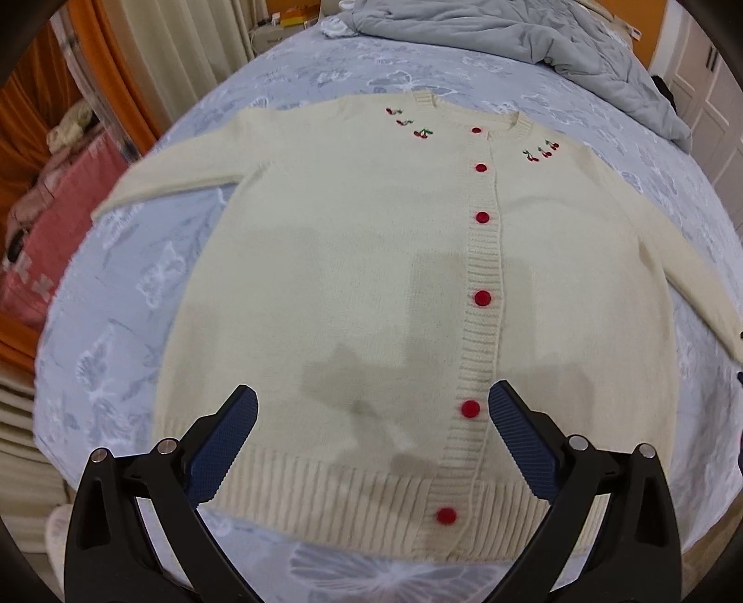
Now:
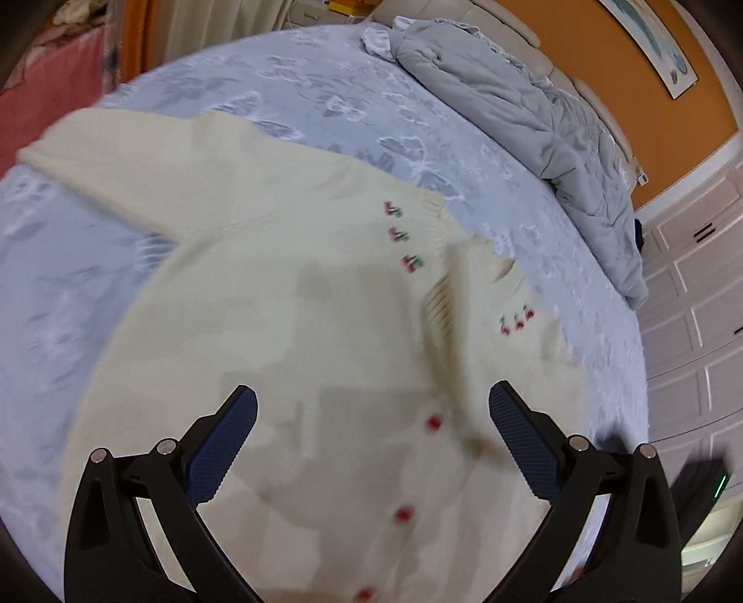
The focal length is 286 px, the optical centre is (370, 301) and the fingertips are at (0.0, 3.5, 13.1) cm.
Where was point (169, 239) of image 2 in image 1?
[235, 181]
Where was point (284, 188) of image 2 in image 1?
[307, 128]
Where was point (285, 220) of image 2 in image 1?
[314, 141]
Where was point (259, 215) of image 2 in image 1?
[295, 145]
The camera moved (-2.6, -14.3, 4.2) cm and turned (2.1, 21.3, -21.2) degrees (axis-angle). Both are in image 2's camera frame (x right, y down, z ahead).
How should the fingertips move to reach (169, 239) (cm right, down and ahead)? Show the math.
Match in image 1: (235, 181)
Lens distortion: too large to triangulate
Depth by eye ≈ 18.3 cm
Right of the camera ≈ -16.1 cm
Down from the camera ≈ -4.9 cm
Offset = (right, down, depth) − fingertips = (-16.1, -4.9, 18.3) − (0.0, 3.5, 13.1) = (-16.1, -8.4, 5.2) cm
Between the fingers? no
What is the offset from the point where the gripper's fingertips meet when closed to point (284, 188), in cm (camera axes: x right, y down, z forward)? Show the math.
Match in image 1: (307, 128)
Lens distortion: too large to triangulate
Depth by eye ≈ 25.4 cm
Right of the camera ≈ -8.4 cm
Down from the camera ≈ -11.1 cm
Offset = (right, down, depth) − fingertips = (-8.4, -11.1, 25.4) − (0.0, 3.5, 13.1) = (-8.4, -14.6, 12.3) cm
Between the fingers? no
